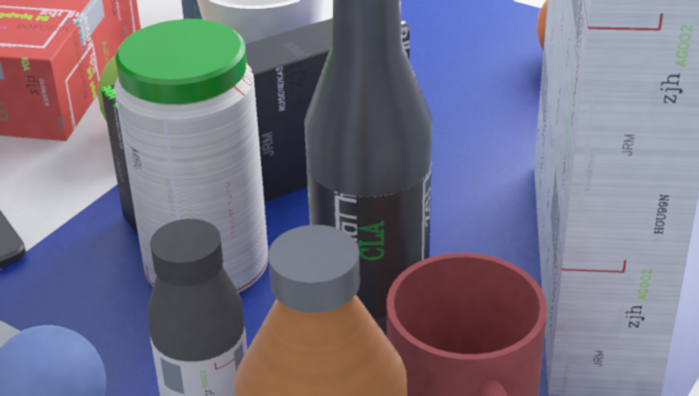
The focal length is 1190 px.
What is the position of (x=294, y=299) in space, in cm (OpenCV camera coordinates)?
(-1.8, 3.3, 38.6)

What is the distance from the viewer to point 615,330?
570 millimetres

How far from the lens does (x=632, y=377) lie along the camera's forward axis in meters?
0.587

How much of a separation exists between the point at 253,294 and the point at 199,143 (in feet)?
0.366

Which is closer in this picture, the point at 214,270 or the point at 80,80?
the point at 214,270

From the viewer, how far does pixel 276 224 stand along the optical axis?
719 millimetres

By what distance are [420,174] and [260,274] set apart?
154 mm

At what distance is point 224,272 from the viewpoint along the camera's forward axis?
0.518 meters

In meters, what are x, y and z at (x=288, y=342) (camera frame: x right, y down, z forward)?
(-0.020, 0.048, 0.397)

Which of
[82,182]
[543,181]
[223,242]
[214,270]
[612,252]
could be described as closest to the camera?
[214,270]

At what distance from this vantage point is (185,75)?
579mm

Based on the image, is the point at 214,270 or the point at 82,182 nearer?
the point at 214,270

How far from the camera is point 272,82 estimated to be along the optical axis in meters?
0.691

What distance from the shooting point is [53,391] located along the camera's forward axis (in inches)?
21.63

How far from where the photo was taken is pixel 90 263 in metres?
0.694

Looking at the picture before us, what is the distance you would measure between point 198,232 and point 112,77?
0.278 m

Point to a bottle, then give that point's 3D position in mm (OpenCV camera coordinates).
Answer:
(194, 312), at (-66, 49, 508)

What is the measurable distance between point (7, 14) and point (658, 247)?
0.488 metres
